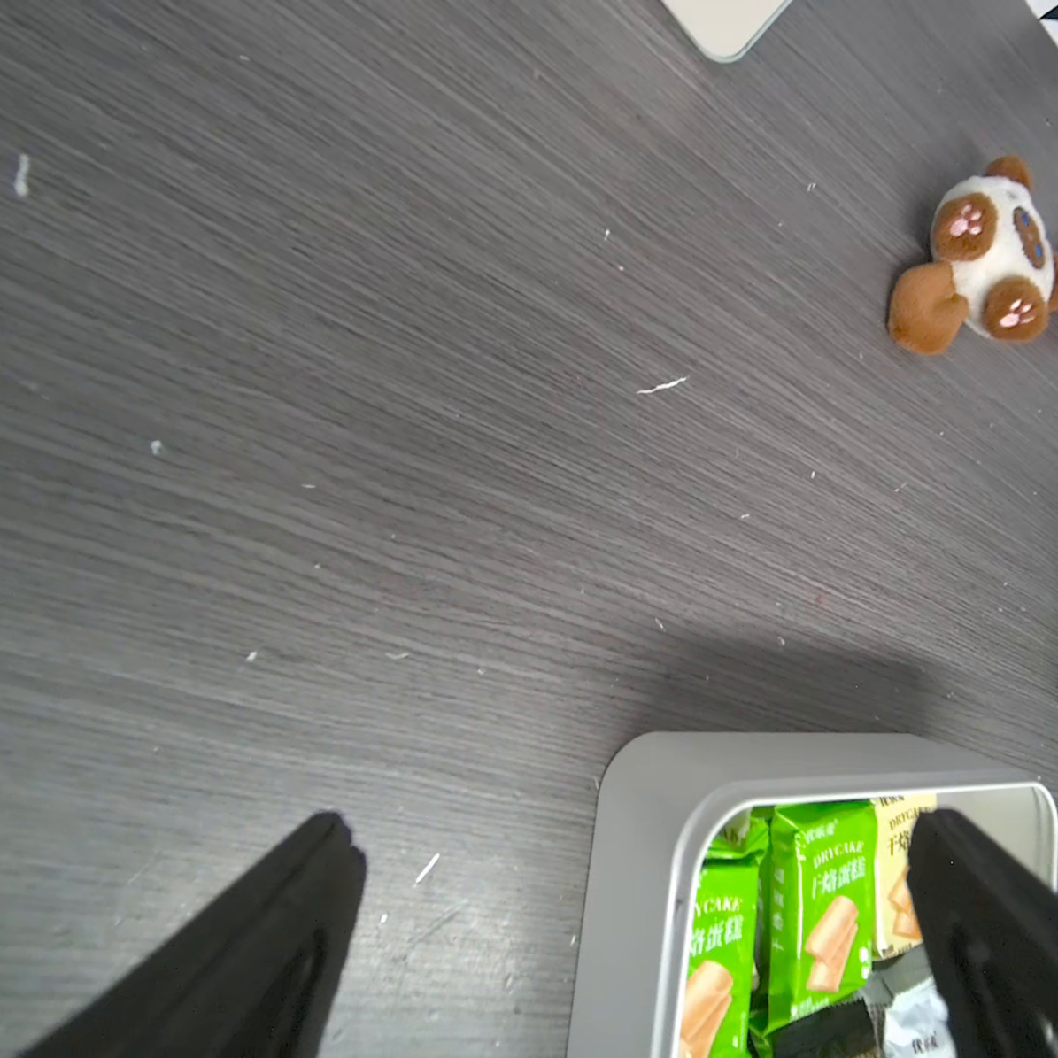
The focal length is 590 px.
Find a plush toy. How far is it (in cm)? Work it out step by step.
Position in the image: (993, 285)
Edges: (890, 305), (1045, 235)
Size in the image = √((1045 - 890)² + (305 - 235)²) = 170 px
True size ≈ 8.5 cm
Distance from the camera = focal length × true size / size in the image = 590 × 8.5 / 170 = 29.5 cm
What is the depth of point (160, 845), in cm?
15.4
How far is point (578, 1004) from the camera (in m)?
0.201
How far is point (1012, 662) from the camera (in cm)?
33.2
